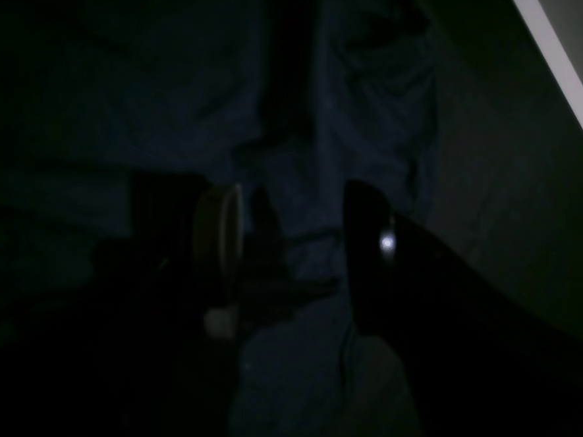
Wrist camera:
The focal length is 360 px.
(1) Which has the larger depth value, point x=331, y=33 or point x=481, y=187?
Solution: point x=481, y=187
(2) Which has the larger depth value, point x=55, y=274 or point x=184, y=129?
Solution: point x=184, y=129
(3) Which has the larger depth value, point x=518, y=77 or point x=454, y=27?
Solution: point x=518, y=77
